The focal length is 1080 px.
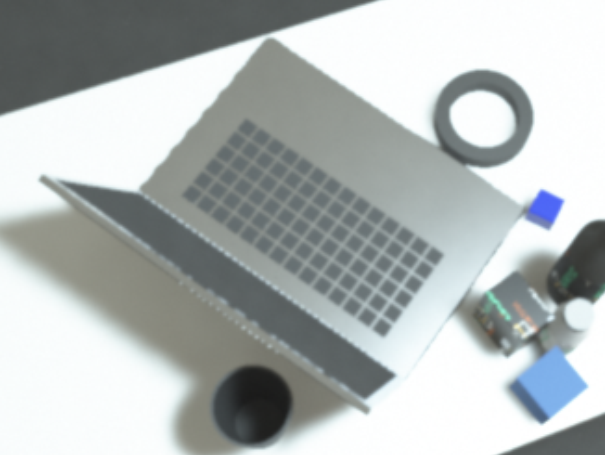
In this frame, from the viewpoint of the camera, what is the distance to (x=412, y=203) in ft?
3.78

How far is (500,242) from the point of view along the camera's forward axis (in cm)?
113.5

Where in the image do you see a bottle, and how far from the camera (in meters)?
(598, 255), 0.971 meters

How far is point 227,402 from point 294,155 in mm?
284

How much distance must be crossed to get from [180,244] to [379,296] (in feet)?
0.72

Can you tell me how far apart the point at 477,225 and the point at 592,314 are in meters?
0.18

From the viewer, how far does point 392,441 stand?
108.6cm

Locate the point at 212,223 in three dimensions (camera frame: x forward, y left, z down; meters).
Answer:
(1.149, 0.094, -0.004)

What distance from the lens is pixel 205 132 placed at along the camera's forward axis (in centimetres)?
118.2

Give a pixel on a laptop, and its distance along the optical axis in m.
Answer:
[312,223], 1.147 m

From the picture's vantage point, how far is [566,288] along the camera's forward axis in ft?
3.50

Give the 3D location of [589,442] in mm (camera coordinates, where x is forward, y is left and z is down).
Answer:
(1738, -471, 355)

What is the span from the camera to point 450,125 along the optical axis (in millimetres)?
1166

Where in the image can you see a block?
(550,387)

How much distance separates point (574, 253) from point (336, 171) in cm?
28.7

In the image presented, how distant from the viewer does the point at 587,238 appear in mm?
980

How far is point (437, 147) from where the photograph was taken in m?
1.17
